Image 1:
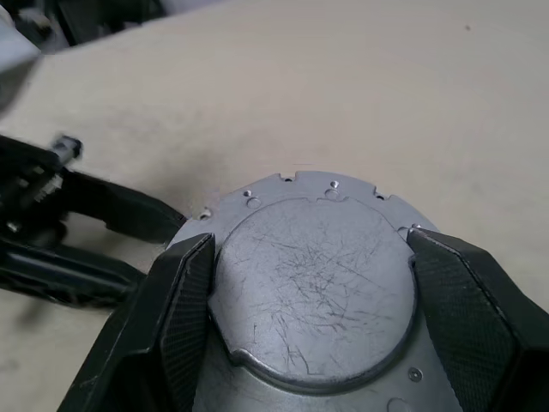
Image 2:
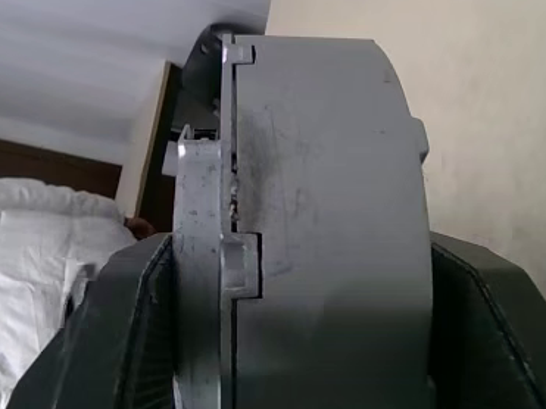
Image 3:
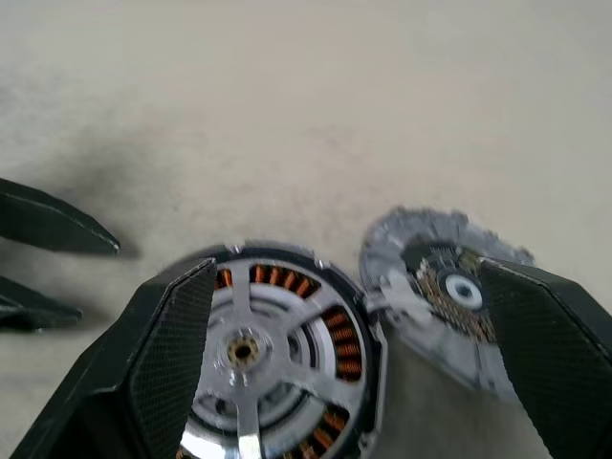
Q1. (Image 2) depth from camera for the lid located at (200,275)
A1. That's 82 mm.

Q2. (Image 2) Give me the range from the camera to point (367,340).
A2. 77 mm, roughly.

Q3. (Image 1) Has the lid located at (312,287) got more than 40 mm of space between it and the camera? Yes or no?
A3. Yes

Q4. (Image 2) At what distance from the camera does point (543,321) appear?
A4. It's about 70 mm away.

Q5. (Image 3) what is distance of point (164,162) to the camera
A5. About 207 mm from the camera.

